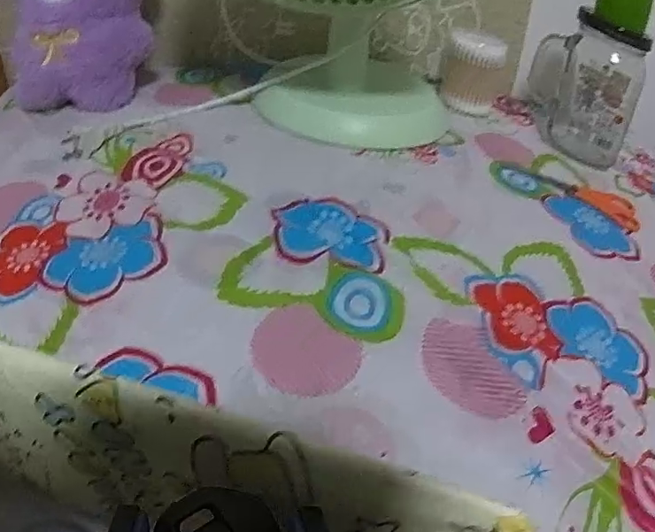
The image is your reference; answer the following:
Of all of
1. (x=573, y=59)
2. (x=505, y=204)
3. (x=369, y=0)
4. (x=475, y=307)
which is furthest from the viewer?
(x=573, y=59)

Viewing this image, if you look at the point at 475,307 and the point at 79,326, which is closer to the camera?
the point at 79,326

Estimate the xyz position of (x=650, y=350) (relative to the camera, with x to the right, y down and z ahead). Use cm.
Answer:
(20.6, 4.0, 29.9)

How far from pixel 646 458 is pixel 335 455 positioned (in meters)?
0.217

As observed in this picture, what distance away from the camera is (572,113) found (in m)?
0.461

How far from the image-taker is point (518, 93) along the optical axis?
58.1 centimetres

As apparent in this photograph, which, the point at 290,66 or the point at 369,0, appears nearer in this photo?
the point at 369,0

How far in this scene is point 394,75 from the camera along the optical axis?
1.659 feet

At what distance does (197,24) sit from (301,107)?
0.590 ft

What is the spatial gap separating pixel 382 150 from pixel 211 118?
0.143 metres

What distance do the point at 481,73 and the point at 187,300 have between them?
14.59 inches

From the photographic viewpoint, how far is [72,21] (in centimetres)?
40.0

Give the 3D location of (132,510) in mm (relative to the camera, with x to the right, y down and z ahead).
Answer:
(-41, 52, 103)

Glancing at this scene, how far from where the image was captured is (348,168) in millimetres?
399

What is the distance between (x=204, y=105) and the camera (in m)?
0.457

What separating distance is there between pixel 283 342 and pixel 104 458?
140mm

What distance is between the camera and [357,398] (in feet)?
0.798

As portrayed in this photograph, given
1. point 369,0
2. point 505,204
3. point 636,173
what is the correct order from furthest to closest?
point 636,173
point 505,204
point 369,0

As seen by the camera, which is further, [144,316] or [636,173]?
[636,173]

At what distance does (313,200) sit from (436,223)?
0.082 metres

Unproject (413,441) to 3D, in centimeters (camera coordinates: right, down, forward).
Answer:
(4.0, 7.5, 23.0)

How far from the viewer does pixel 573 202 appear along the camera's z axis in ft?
1.366

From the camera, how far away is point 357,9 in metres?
0.348
